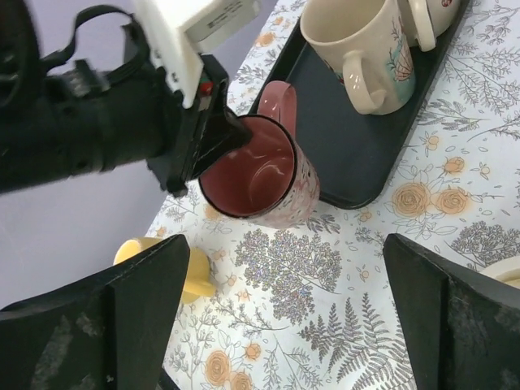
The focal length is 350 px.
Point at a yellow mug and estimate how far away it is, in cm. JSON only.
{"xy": [199, 288], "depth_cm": 43.8}
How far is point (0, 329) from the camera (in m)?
0.05
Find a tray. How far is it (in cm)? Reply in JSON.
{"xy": [349, 141], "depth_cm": 43.8}
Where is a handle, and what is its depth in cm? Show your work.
Location: (366, 101)
Endpoints: (343, 57), (376, 110)
Span in pixels = sqrt((376 - 343)^2 + (110 - 57)^2) = 62 px
Real span ≈ 5.8 cm
Distance = focal length * real span / span in pixels = 350 * 5.8 / 62 = 32.7 cm
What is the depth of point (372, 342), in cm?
34.5
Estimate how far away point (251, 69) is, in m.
0.59
